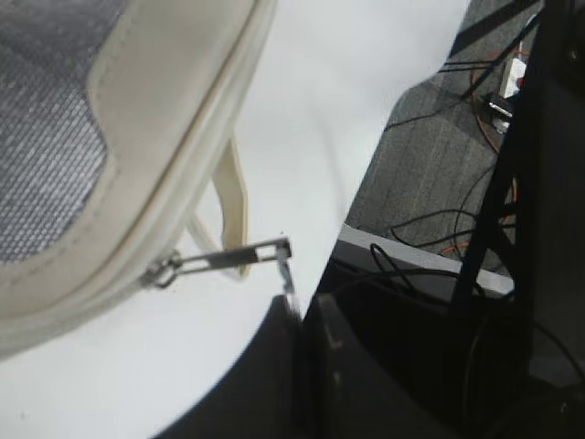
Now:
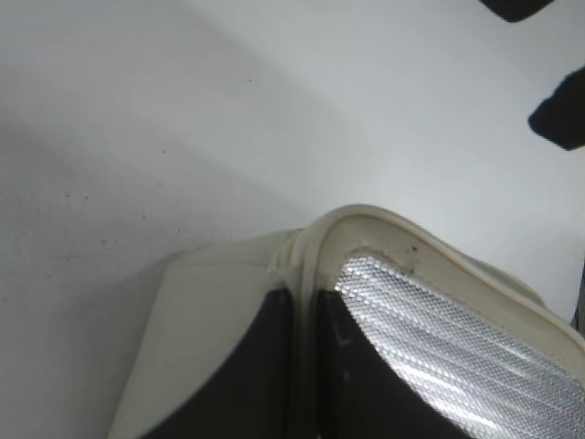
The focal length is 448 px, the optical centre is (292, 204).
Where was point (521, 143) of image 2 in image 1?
out of view
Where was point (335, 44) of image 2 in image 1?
out of view
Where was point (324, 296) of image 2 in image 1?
on the gripper
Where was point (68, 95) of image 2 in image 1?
out of view
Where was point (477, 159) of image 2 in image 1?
out of view
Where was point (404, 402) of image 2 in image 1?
on the gripper
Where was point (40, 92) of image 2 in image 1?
out of view
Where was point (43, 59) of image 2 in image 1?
out of view
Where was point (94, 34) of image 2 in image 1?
out of view
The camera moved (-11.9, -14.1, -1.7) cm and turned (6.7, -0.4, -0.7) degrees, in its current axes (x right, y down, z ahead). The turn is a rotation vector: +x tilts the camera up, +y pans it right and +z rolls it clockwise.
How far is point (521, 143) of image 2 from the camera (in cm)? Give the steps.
Same point in image 1: out of view, so can't triangulate
Estimated depth: about 38.5 cm
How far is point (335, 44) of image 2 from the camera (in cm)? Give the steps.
Same point in image 1: out of view, so can't triangulate
Estimated depth: about 32.9 cm
